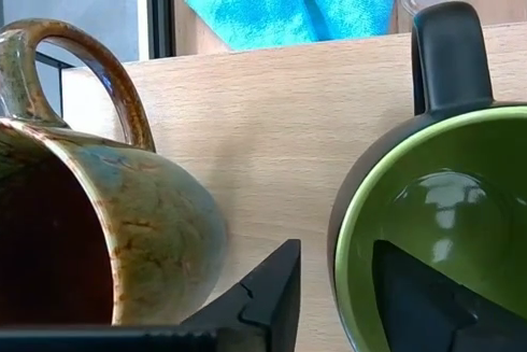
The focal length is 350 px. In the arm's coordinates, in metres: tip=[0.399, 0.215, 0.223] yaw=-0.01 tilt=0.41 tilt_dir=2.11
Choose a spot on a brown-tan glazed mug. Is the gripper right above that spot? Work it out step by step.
Brown-tan glazed mug: pixel (83, 225)
Spot straight below the gripper: (343, 257)
Gap right in the image ≈ -0.139 m
Gap up in the image ≈ 0.004 m
Image right, in the arm's axes = (cos(yaw), sin(yaw)) = (cos(-0.01), sin(-0.01)) = (1.000, -0.010)
Image up, in the arm's axes = (-sin(yaw), cos(yaw)) = (0.010, 1.000)
Move = gap right × image right + gap up × image up = -0.139 × (1.000, -0.010) + 0.004 × (0.010, 1.000) = (-0.139, 0.005) m
Target = tip + move = (0.399, 0.215) + (-0.139, 0.005) = (0.260, 0.220) m
Length of the move = √((-0.139)² + 0.005²) = 0.139 m
Lined up (within 0.02 m)? 0.139 ≥ 0.02, so no
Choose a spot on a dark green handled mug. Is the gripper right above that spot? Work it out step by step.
Dark green handled mug: pixel (481, 248)
Spot straight below the gripper: (343, 257)
Gap right in the image ≈ 0.051 m
Gap up in the image ≈ -0.002 m
Image right, in the arm's axes = (cos(yaw), sin(yaw)) = (cos(-0.01), sin(-0.01)) = (1.000, -0.010)
Image up, in the arm's axes = (-sin(yaw), cos(yaw)) = (0.010, 1.000)
Move = gap right × image right + gap up × image up = 0.051 × (1.000, -0.010) + (-0.002) × (0.010, 1.000) = (0.051, -0.003) m
Target = tip + move = (0.399, 0.215) + (0.051, -0.003) = (0.450, 0.212) m
Length of the move = √(0.051² + (-0.003)²) = 0.051 m
Lined up (within 0.02 m)? 0.051 ≥ 0.02, so no
